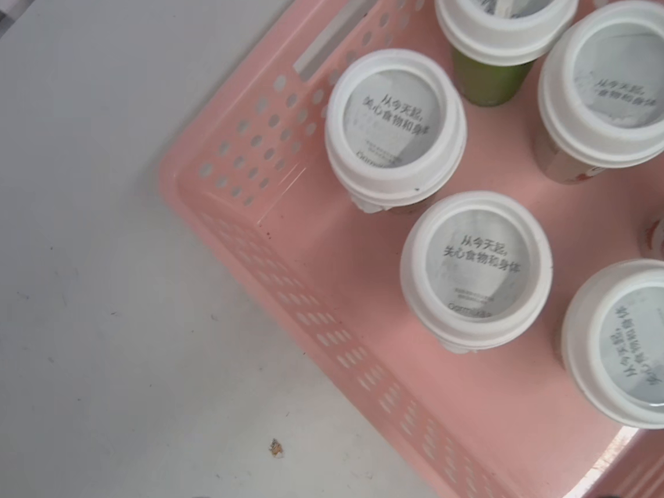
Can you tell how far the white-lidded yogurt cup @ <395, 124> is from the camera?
Looks like 7.9 inches.
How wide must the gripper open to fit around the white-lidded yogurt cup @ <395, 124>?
I'd put it at 2.8 inches.
